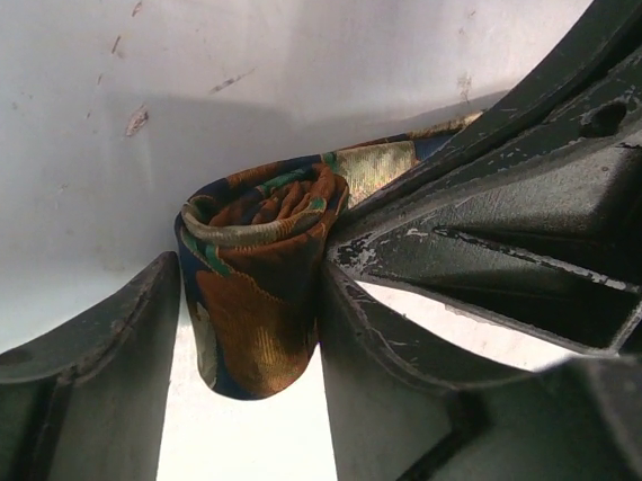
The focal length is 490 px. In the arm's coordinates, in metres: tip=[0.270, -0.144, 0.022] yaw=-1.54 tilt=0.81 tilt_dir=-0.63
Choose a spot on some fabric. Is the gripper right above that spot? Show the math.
Fabric: pixel (237, 294)
Going straight down, the gripper lands at: (244, 269)
Error right in the image ≈ -0.017 m
Error up in the image ≈ 0.006 m (measured in the arm's xy plane; from this camera angle, the point appears below the landing spot)
Image right, in the arm's axes = (cos(yaw), sin(yaw)) = (cos(-1.54), sin(-1.54)) = (0.031, -1.000)
Image up, in the arm's axes = (-sin(yaw), cos(yaw)) = (1.000, 0.031)
Move = error right * image right + error up * image up = -0.017 * (0.031, -1.000) + 0.006 * (1.000, 0.031) = (0.005, 0.017) m
Goal = tip + move = (0.270, -0.144) + (0.005, 0.017) = (0.275, -0.127) m
Distance to move = sqrt(0.005^2 + 0.017^2) = 0.018 m
Lined up (within 0.02 m)? 0.018 < 0.02, so yes
